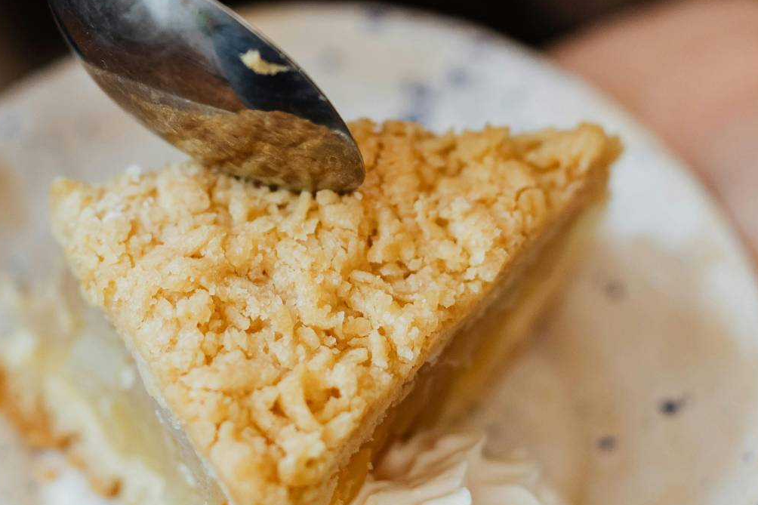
[INFO] camera range to the slice of apple pie at (303, 328): 9 inches.
